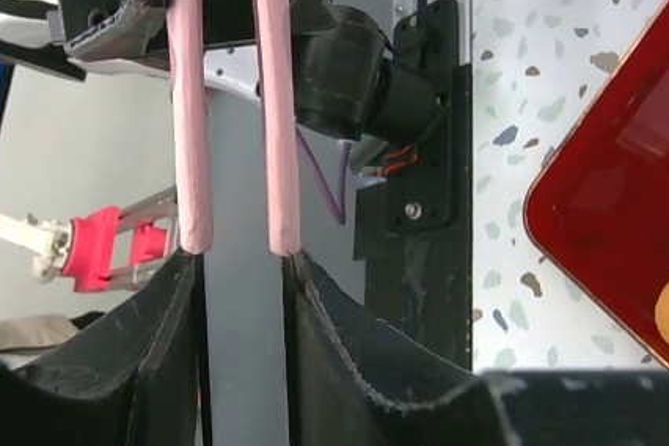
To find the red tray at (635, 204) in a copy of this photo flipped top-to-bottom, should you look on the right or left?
right
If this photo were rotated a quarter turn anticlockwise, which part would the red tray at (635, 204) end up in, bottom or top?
top
